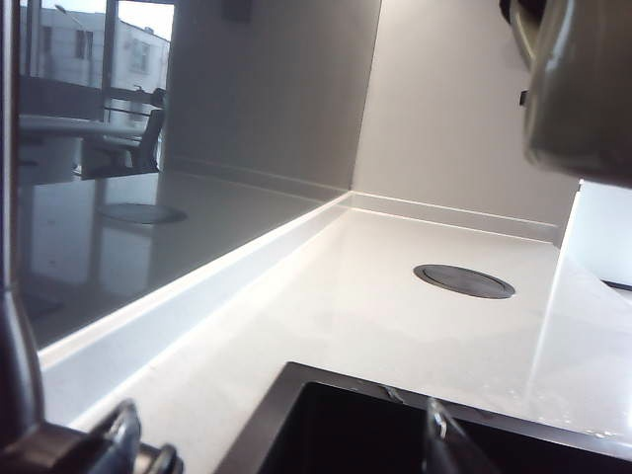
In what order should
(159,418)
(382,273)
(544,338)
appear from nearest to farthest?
1. (159,418)
2. (544,338)
3. (382,273)

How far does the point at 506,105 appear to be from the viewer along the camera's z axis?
47.52 inches

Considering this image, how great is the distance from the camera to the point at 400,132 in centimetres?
128.7

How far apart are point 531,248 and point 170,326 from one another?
3.292 ft

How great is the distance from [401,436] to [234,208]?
33.2cm

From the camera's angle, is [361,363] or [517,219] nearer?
[361,363]

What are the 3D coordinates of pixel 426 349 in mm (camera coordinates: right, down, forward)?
(110, 120, 487)

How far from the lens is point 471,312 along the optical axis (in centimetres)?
62.2

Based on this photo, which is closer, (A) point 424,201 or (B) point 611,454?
(B) point 611,454

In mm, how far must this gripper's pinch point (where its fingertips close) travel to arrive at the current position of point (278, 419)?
254

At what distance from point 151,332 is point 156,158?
0.489ft

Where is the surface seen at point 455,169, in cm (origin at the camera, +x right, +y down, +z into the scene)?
(37.2, -19.5, 127.1)

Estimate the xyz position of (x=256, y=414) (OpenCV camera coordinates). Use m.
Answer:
(-0.050, 0.130, 0.332)

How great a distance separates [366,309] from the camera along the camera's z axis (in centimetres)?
57.7

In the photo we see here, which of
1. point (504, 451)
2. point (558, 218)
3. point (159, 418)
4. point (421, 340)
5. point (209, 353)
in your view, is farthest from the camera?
point (558, 218)

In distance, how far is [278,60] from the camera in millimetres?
629

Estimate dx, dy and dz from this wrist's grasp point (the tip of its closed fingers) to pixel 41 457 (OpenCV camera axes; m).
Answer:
(-0.087, 0.037, 0.058)

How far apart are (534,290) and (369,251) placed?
0.986 feet

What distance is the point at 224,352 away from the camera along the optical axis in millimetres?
424

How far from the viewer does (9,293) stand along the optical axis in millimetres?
150

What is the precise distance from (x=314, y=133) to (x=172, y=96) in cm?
48.6

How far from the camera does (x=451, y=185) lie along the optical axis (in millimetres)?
1282

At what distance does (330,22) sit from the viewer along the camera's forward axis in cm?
83.8

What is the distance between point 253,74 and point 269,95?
0.204 ft

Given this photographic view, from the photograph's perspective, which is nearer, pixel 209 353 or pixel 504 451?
pixel 504 451

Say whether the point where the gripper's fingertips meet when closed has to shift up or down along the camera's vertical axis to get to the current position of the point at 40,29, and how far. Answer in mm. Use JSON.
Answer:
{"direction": "up", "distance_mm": 157}

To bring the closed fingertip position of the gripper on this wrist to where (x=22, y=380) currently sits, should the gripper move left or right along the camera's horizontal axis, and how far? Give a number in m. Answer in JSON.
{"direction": "left", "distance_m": 0.095}
